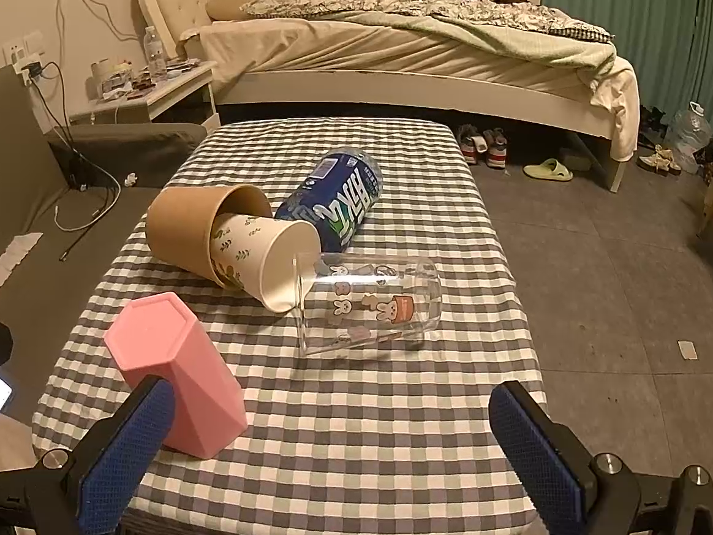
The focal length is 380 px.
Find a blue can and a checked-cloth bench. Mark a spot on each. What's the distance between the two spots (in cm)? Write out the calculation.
Blue can: pixel (334, 203), depth ≈ 30.5 cm
Checked-cloth bench: pixel (334, 442), depth ≈ 22.1 cm
Gap in the image plane ≈ 16.2 cm
Depth gap = 30.5 - 22.1 = 8.4 cm
Straight-line distance = sqrt(gap in the image plane^2 + depth gap^2) = sqrt(16.2^2 + 8.4^2) = 18.2 cm
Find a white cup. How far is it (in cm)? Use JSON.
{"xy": [267, 261], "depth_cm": 26.1}
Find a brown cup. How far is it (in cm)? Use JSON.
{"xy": [193, 228], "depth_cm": 27.5}
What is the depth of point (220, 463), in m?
0.210
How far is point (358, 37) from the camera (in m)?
1.241
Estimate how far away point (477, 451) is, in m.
0.208
